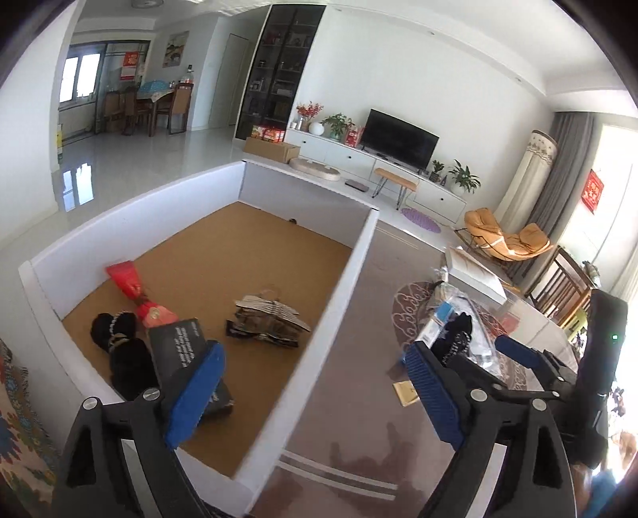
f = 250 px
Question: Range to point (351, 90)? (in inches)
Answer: 94.7

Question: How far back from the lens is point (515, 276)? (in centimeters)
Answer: 204.5

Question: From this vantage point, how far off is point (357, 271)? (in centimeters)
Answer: 26.8

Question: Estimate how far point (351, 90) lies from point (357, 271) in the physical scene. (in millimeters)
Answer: 3190

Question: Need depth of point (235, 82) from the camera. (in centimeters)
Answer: 346.9

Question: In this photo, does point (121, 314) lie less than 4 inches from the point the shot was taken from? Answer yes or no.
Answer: No.

